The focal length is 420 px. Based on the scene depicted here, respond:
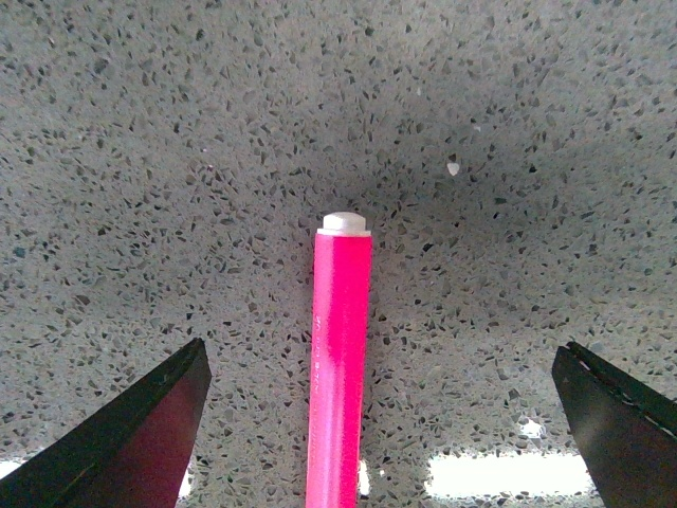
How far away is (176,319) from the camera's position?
0.128 m

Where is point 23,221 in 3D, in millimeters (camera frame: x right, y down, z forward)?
(-95, -11, 126)

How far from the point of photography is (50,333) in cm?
13.0

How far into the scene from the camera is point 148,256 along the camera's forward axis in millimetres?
126

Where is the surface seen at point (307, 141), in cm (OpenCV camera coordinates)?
(-0.9, -3.4, 12.0)

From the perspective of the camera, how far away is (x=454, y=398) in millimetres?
127

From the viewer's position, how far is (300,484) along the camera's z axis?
13.3 cm

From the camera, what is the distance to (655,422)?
0.070m

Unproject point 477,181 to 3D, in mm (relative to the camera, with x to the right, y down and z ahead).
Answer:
(39, -22, 120)

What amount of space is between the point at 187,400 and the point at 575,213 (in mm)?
113

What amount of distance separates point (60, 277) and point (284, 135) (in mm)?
81

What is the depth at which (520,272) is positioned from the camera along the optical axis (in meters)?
0.122

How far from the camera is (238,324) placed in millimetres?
127

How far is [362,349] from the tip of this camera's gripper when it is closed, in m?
0.018

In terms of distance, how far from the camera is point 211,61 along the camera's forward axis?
118 mm

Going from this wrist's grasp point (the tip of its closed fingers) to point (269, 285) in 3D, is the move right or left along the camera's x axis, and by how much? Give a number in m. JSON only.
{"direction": "left", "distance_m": 0.029}

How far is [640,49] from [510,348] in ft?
0.296

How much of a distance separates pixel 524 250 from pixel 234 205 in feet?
0.279

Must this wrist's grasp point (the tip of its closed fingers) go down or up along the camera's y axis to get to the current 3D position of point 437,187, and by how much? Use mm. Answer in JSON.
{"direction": "up", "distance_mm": 43}

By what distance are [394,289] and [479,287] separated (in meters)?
0.025

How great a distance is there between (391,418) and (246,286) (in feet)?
0.196

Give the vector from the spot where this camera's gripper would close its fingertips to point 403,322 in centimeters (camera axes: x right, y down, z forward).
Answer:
(1.1, -0.4, 2.5)
